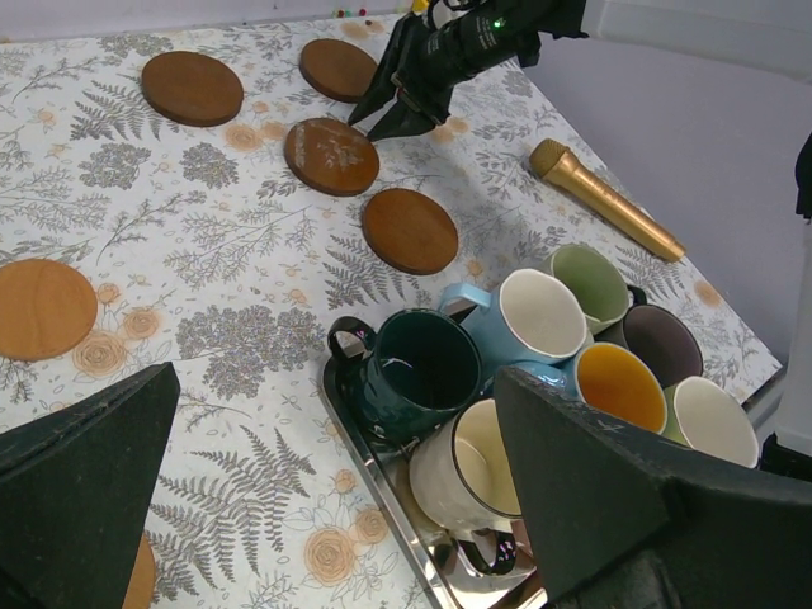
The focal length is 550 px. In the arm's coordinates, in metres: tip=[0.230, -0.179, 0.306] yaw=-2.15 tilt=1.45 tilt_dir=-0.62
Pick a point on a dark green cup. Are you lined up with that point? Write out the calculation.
Dark green cup: at (415, 339)
Going straight down, the gripper lands at: (212, 550)
Offset right in the image ≈ 0.143 m
Offset up in the image ≈ 0.164 m
Image right, in the arm's axes = (cos(yaw), sin(yaw)) = (cos(-2.15), sin(-2.15)) = (-0.547, -0.837)
Image up, in the arm's axes = (-sin(yaw), cos(yaw)) = (0.837, -0.547)
Move = offset right * image right + offset up * image up = 0.143 * (-0.547, -0.837) + 0.164 * (0.837, -0.547) = (0.059, -0.209) m
Goal = tip + move = (0.230, -0.179) + (0.059, -0.209) = (0.289, -0.388) m
Length of the move = sqrt(0.059^2 + (-0.209)^2) = 0.217 m
Lined up (within 0.02 m)? 0.217 >= 0.02, so no
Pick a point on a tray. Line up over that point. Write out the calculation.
Tray: at (456, 574)
Going straight down, the gripper lands at: (212, 550)
Offset right in the image ≈ 0.189 m
Offset up in the image ≈ -0.010 m
Image right, in the arm's axes = (cos(yaw), sin(yaw)) = (cos(-2.15), sin(-2.15)) = (-0.547, -0.837)
Image up, in the arm's axes = (-sin(yaw), cos(yaw)) = (0.837, -0.547)
Move = offset right * image right + offset up * image up = 0.189 * (-0.547, -0.837) + (-0.010) * (0.837, -0.547) = (-0.112, -0.153) m
Goal = tip + move = (0.230, -0.179) + (-0.112, -0.153) = (0.118, -0.332) m
Length of the move = sqrt((-0.112)^2 + (-0.153)^2) = 0.190 m
Lined up before moving (within 0.02 m)? 0.190 >= 0.02, so no
